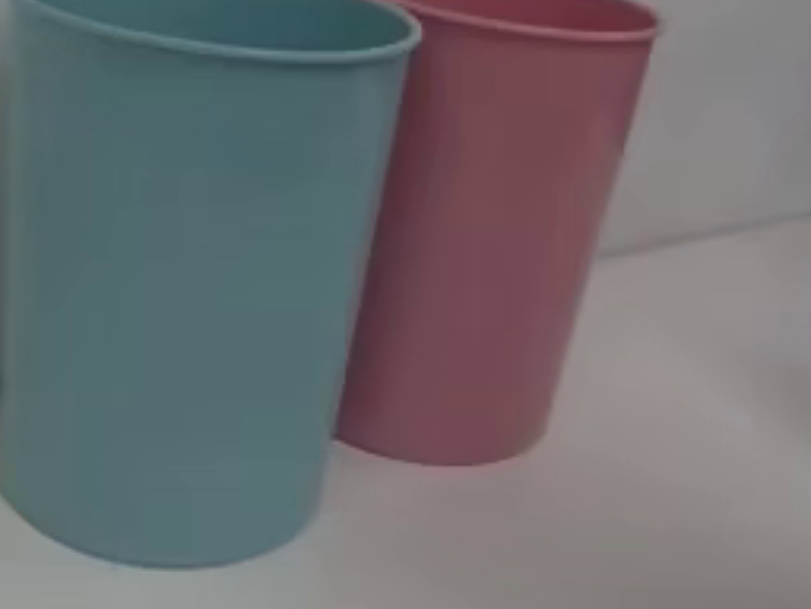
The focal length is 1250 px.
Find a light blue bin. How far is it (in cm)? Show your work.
Position in the image: (185, 239)
Edges: (8, 259), (362, 267)
Apparent size = √((362 - 8)² + (267 - 259)²) = 354 px
Actual size ≈ 13.7 cm
Depth = focal length · actual size / apparent size = 1250 · 13.7 / 354 = 48.4 cm
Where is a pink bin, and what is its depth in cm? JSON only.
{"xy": [514, 122], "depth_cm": 54.0}
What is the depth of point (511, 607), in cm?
51.1
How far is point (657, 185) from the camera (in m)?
0.90
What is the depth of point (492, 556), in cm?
54.4
